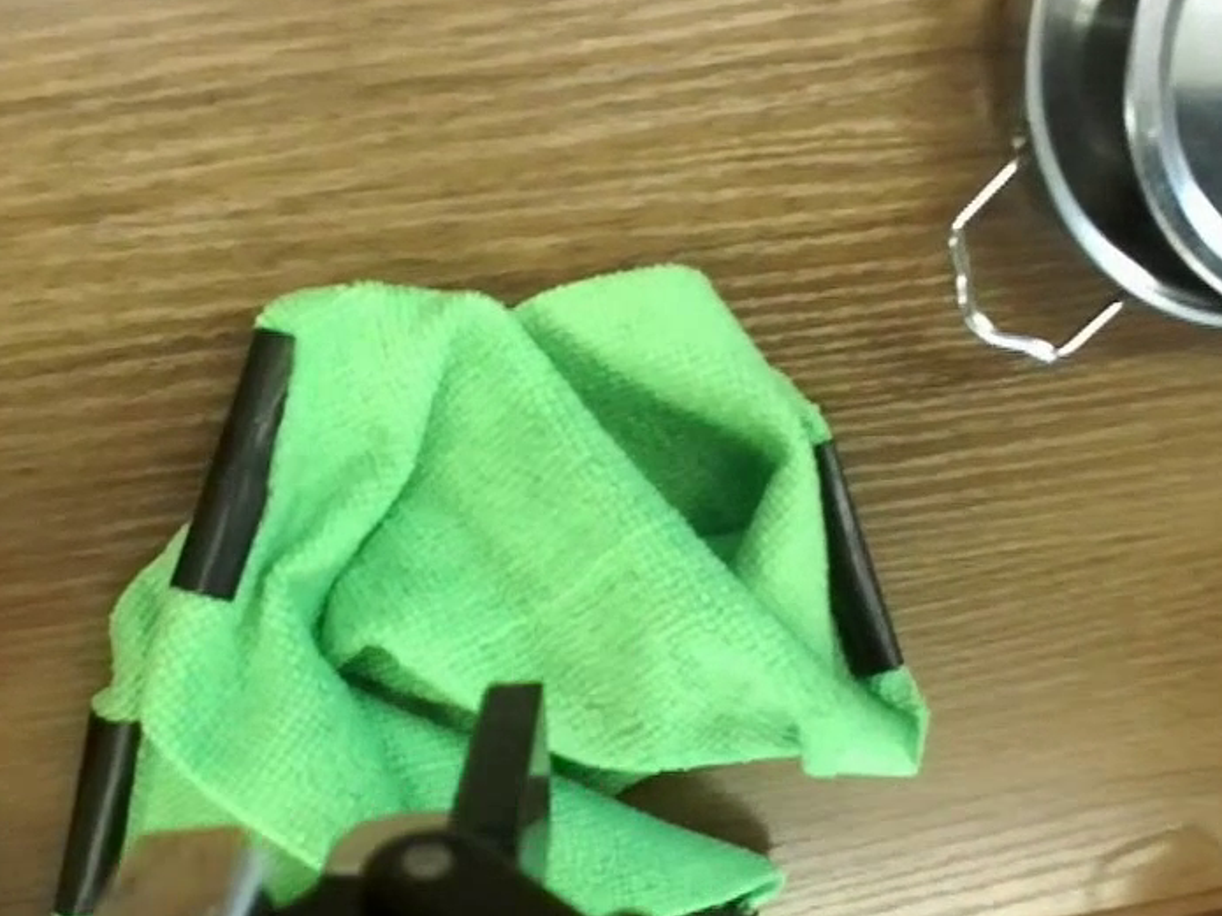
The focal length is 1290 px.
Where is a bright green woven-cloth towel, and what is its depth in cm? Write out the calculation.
Pixel: (547, 514)
Edges: (112, 624), (826, 584)
Size in pixels = √((826 - 112)² + (624 - 584)²) = 715 px
Real size ≈ 14.1 cm
Distance from the camera = focal length · real size / size in pixels = 1290 · 14.1 / 715 = 25.4 cm
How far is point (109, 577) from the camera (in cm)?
26.1
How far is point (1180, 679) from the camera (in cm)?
30.5
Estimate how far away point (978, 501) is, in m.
0.282
